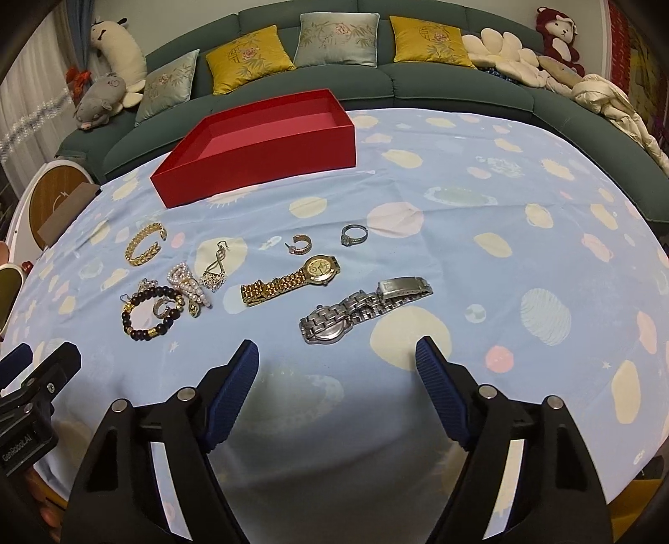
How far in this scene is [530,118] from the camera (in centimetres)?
74.3

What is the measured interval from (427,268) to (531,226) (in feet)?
0.414

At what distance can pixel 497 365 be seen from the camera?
0.395ft

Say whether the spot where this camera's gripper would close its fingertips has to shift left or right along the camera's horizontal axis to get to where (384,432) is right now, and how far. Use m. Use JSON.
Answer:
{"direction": "right", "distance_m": 0.024}

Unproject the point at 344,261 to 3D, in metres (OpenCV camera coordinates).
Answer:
(0.007, -0.007, 0.183)

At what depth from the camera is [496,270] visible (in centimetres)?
16.2

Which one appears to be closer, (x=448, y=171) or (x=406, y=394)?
(x=406, y=394)

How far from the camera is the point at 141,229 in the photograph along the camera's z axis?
25.3 centimetres

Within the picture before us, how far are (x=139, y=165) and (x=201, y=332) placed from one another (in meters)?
1.188

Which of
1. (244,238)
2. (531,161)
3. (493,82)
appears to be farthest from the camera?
(493,82)

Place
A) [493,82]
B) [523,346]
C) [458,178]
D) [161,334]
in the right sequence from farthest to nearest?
[493,82] > [458,178] > [161,334] > [523,346]

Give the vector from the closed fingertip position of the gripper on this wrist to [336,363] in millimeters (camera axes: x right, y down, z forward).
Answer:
(0, 14, 7)

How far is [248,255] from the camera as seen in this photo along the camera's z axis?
19.7 centimetres

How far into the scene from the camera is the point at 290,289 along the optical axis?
0.564 feet

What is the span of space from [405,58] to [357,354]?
53.95 inches

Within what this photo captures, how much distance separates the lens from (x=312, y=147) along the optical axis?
9.59 inches

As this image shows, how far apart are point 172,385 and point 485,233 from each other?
259mm

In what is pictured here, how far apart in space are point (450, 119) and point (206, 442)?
50.4 cm

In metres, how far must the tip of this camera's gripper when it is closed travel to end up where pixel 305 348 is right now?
0.025

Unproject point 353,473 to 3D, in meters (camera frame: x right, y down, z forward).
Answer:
(0.009, 0.097, 0.096)

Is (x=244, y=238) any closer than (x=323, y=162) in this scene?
Yes

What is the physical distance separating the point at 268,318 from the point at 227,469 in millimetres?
99

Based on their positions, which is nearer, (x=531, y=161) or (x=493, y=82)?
(x=531, y=161)

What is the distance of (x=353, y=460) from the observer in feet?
0.330

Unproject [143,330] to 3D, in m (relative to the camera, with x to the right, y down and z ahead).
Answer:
(-0.146, 0.045, 0.153)

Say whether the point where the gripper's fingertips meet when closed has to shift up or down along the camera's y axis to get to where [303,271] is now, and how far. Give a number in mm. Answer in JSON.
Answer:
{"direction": "up", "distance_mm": 37}

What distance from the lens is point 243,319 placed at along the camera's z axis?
0.528 feet
